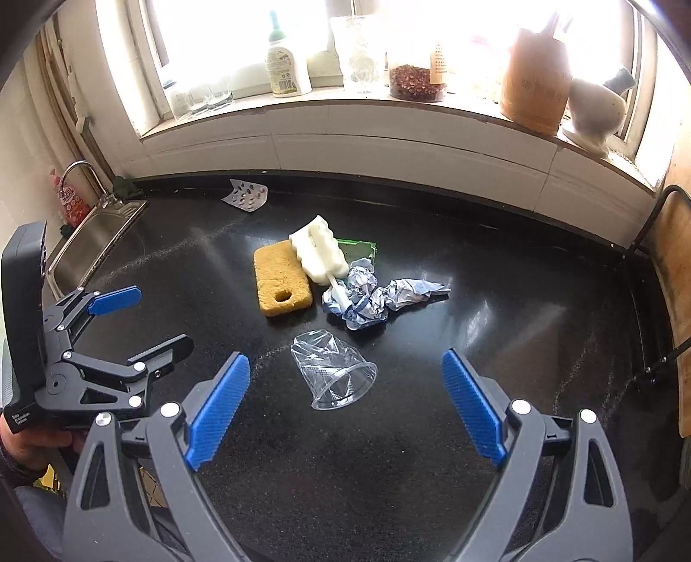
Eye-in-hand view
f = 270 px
### What's the z-distance of pixel (223,126) from the camera? Answer in m. A rough figure will do.
0.40 meters.

### Check the photo: how much farther is pixel (470,192) than pixel (188,431)? Answer in m. A rough figure will do.
0.30 meters.

### From the camera's viewpoint, is pixel (348,156) closer in than pixel (382,457)?
No.

### What's the range from the camera to pixel (357,486)? Answer in m. A rough figure will do.
0.20 meters.

